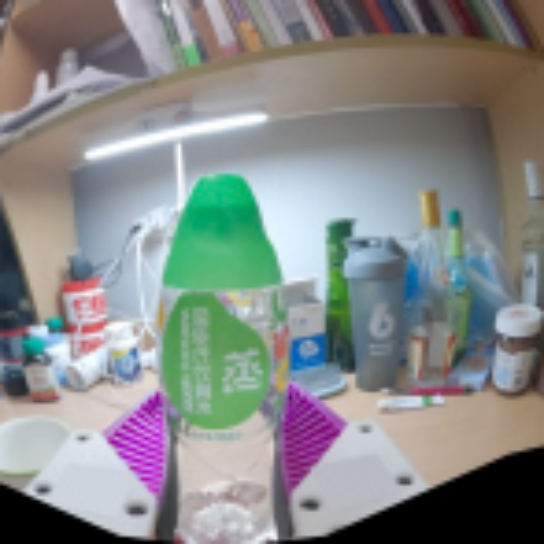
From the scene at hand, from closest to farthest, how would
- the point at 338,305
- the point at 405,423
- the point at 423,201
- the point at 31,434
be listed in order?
1. the point at 31,434
2. the point at 405,423
3. the point at 423,201
4. the point at 338,305

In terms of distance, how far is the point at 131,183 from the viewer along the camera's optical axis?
0.745m

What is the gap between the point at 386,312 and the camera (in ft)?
1.353

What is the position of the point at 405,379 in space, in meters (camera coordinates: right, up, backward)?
(0.204, -0.160, -0.437)

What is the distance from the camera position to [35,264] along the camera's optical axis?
21.29 inches

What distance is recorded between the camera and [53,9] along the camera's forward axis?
1.246 ft

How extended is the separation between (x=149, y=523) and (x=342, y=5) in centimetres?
51.7

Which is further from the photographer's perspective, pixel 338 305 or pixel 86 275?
pixel 86 275

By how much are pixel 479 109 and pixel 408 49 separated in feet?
1.492

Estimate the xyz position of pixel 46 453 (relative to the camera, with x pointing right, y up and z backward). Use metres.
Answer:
(-0.206, -0.182, -0.216)

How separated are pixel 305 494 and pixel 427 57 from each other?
0.455 m

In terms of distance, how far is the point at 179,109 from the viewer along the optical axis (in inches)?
16.06

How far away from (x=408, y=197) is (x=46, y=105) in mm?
682

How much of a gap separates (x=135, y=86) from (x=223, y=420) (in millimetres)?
404

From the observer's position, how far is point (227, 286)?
104mm

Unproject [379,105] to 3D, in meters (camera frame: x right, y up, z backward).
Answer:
(0.210, 0.300, -0.521)

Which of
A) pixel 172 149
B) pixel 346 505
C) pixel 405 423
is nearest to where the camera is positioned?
pixel 346 505

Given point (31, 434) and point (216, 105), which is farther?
point (216, 105)

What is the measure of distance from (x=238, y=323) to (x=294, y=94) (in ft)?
1.447

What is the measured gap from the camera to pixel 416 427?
328 mm

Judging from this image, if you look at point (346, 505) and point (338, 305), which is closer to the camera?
point (346, 505)

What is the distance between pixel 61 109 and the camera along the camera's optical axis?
35.5cm

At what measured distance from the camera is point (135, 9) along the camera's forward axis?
0.355 meters
